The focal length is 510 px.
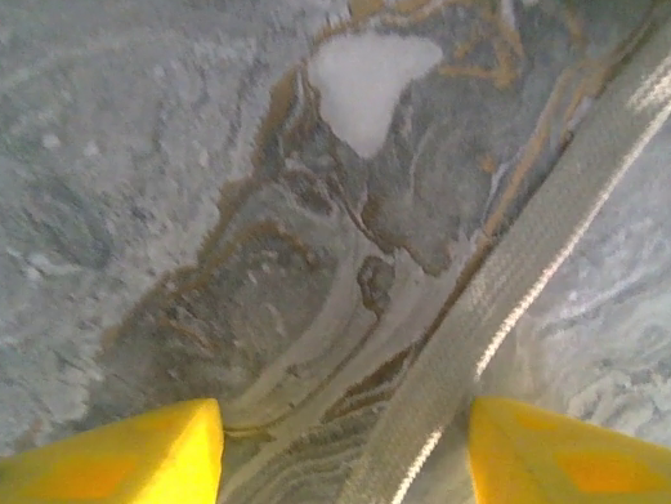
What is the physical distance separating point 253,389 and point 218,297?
0.062ft

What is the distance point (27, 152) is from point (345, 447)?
0.08m

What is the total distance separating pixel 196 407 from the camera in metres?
0.09

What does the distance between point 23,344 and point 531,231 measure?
3.69 inches

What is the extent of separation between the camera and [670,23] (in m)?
0.08

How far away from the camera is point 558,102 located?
0.271 ft

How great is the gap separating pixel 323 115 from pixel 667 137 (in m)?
0.06

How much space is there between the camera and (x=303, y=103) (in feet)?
0.27

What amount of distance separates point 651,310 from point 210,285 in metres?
0.08

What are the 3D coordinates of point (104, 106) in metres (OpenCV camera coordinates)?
(-0.039, -0.024, 0.083)

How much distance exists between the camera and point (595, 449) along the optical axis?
0.07 meters

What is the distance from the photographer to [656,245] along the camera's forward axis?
88 millimetres

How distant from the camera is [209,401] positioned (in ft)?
0.29

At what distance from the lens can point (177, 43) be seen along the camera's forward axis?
8.1cm

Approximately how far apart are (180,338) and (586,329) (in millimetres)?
74

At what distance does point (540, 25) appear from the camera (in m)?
0.08

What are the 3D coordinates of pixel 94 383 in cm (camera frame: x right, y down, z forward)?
(-4.5, 2.4, 9.4)

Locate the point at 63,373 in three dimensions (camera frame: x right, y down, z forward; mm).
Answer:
(-50, 22, 94)
